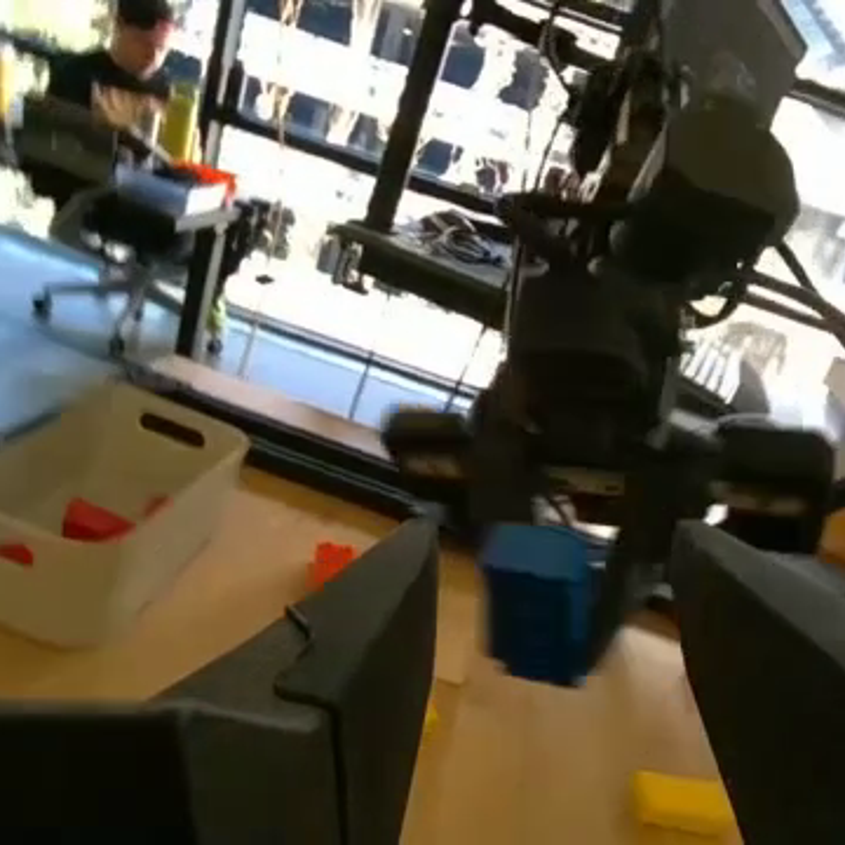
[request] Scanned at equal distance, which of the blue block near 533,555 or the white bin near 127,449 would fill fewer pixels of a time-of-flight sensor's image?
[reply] the blue block
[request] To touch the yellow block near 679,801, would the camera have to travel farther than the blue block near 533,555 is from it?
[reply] yes
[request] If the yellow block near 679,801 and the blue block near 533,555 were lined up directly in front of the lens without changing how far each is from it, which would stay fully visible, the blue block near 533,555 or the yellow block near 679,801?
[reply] the blue block
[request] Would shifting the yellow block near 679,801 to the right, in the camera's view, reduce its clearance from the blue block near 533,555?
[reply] no
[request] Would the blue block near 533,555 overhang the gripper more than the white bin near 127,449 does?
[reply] no
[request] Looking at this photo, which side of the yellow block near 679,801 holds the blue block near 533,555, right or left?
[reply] left
